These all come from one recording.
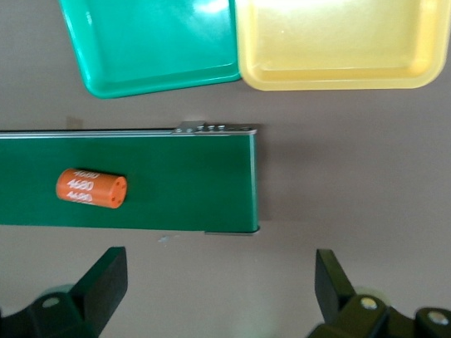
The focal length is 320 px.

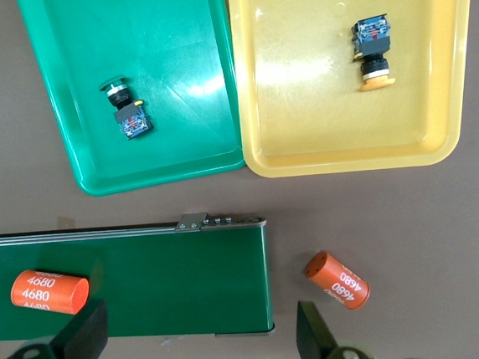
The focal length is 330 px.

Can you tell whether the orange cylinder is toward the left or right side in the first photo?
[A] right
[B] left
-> [B]
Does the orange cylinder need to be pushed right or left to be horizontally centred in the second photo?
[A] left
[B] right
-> [B]
